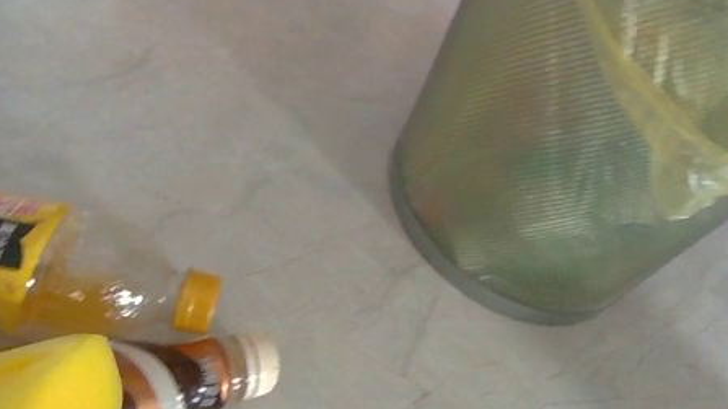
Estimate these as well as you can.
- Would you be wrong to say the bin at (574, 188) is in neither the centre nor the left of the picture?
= no
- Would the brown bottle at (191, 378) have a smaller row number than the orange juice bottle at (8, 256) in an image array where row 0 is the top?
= no
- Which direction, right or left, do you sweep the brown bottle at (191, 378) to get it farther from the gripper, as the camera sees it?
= left
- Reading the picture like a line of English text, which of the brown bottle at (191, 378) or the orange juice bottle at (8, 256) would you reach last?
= the brown bottle
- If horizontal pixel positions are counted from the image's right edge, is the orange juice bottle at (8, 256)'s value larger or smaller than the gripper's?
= larger
